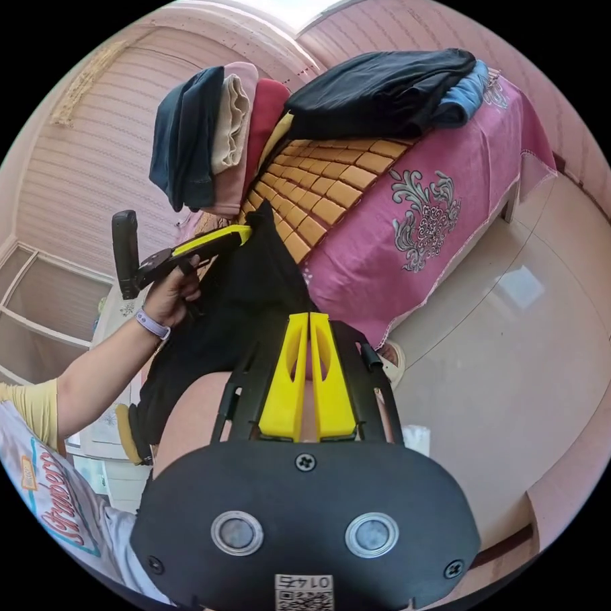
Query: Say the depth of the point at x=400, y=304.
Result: 34.3 cm
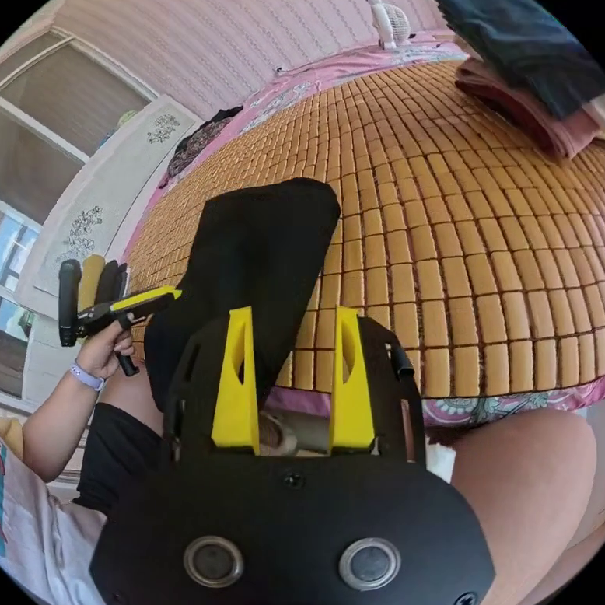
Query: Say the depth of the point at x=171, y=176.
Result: 120.8 cm
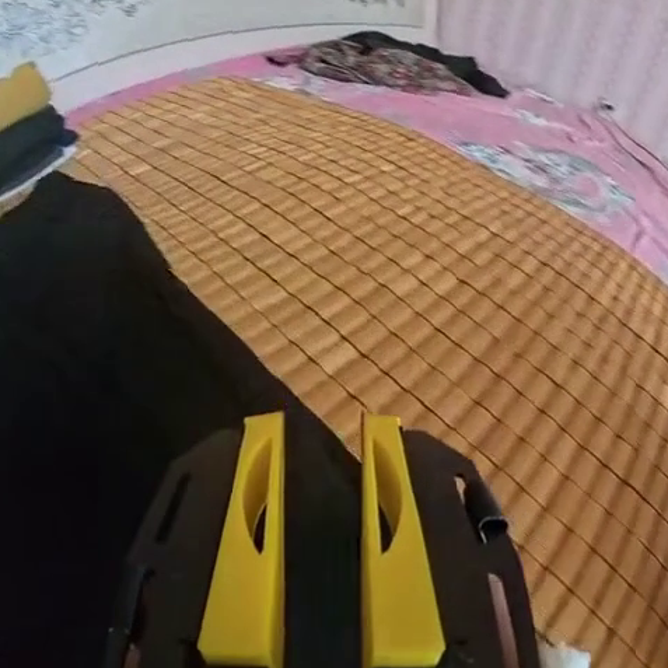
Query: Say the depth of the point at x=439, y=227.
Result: 54.3 cm
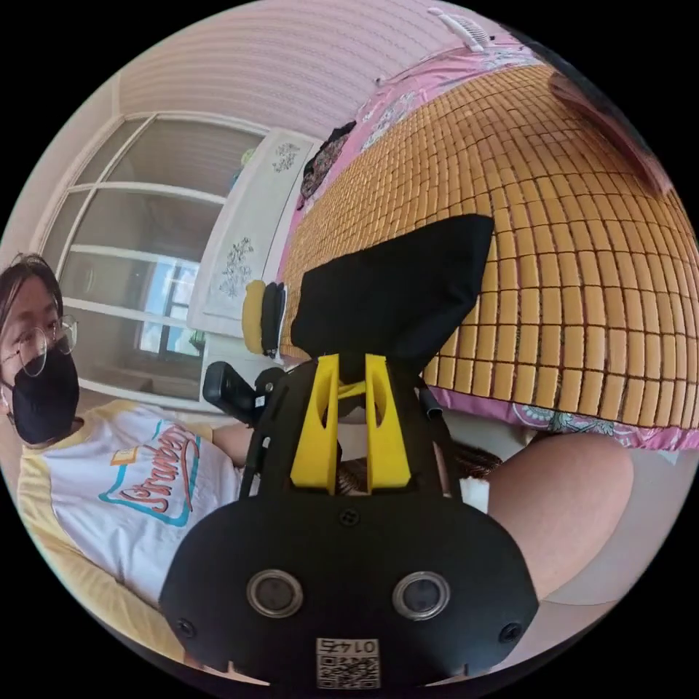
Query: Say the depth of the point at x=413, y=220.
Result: 35.9 cm
